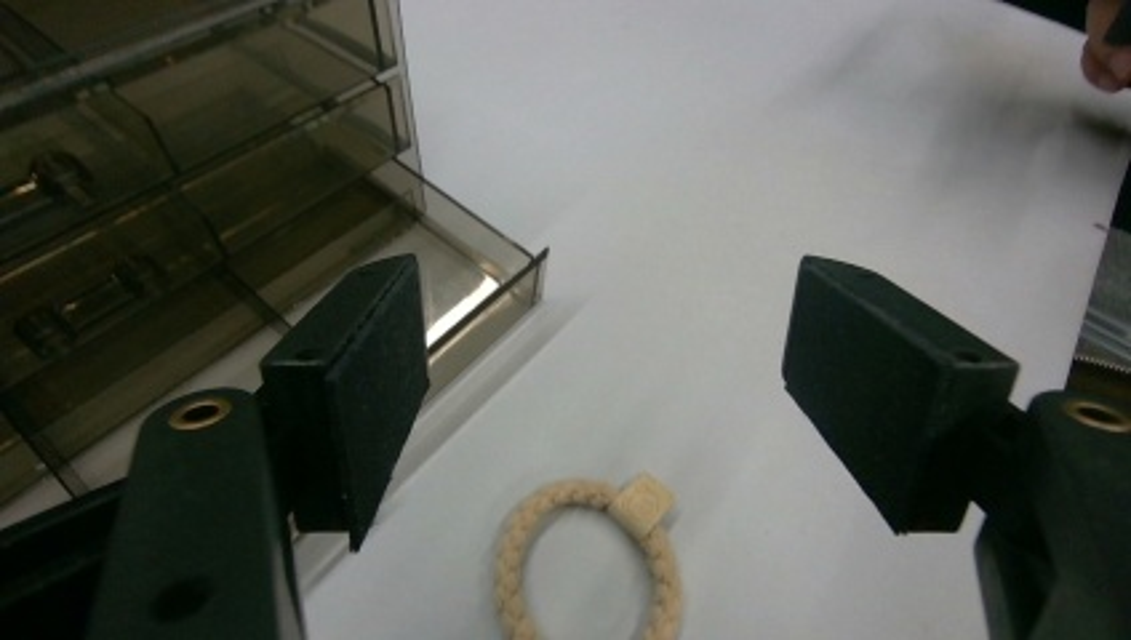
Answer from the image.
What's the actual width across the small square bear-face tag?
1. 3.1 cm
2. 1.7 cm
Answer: 2
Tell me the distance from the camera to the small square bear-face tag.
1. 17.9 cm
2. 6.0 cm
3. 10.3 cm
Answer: 1
